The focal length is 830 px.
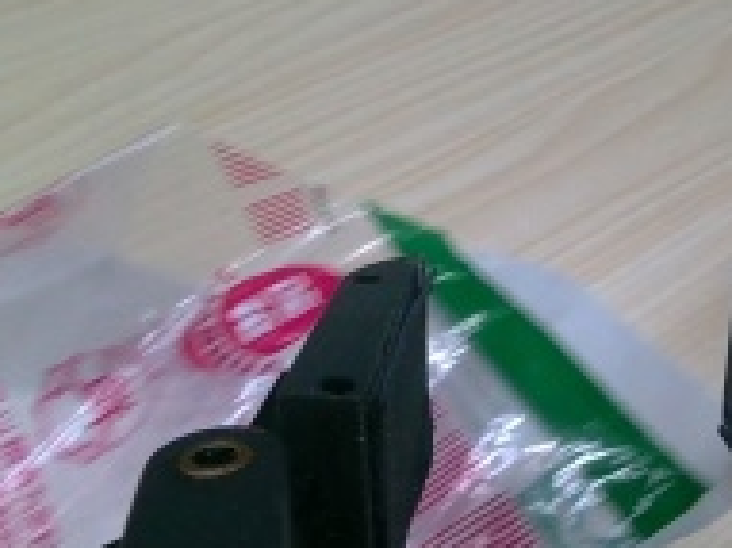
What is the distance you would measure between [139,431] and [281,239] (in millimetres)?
44

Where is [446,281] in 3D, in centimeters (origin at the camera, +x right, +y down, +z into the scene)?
(1.4, 0.1, 14.5)

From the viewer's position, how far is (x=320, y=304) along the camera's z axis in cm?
15.3

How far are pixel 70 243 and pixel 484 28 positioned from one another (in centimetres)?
18.6

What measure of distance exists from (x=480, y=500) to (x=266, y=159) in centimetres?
16.1

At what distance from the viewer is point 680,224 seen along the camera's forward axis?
22.5cm

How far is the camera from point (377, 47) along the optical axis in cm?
28.7

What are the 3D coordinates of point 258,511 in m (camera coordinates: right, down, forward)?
(-0.008, 0.019, 0.068)

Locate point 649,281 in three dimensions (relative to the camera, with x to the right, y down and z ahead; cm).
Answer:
(7.5, 0.2, 21.2)

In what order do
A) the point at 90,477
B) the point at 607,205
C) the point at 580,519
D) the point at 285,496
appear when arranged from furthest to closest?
the point at 607,205, the point at 90,477, the point at 580,519, the point at 285,496

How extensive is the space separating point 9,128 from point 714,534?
22.6 cm

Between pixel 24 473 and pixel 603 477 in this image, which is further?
pixel 24 473

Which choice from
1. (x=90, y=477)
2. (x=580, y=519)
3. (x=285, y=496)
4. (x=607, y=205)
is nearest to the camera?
(x=285, y=496)

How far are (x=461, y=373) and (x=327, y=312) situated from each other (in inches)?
1.54

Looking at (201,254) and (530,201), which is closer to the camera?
(201,254)

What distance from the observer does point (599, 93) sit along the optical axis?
0.265 meters

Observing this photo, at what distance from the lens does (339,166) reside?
249 mm

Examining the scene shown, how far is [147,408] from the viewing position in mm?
146

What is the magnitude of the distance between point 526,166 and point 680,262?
0.180 ft

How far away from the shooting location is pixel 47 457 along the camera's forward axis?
5.67 inches

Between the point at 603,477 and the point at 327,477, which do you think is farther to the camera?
the point at 603,477

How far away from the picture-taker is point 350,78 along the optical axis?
27.7cm

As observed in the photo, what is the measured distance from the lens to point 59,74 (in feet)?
0.934
